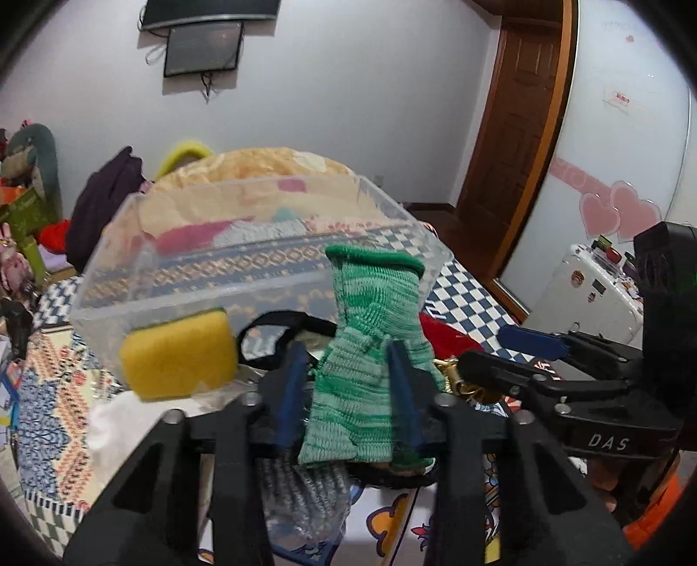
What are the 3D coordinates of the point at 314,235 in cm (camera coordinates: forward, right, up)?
(30.9, -4.1, 5.4)

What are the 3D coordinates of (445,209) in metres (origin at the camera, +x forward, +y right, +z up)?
(2.356, 0.907, 0.677)

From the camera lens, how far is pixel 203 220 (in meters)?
0.24

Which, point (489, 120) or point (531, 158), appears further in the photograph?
point (489, 120)

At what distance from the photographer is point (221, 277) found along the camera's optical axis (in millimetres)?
233

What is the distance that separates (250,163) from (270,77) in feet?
2.86

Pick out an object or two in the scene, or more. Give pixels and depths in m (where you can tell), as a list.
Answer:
- clear plastic bin [130, 261]
- yellow sponge [178, 359]: 0.101 m
- green knit glove [370, 348]: 0.109 m

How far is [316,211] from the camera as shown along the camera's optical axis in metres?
0.30

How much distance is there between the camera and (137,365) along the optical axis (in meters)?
0.09

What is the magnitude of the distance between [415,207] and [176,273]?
7.192ft

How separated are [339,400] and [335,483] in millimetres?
48

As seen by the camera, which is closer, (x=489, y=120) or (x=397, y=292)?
(x=397, y=292)

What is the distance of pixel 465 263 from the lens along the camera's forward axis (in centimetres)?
174.5

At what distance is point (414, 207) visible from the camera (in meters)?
2.18

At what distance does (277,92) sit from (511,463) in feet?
5.36

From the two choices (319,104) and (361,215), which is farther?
(319,104)

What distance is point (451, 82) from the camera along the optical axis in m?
1.52

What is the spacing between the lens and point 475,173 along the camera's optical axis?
6.539 ft
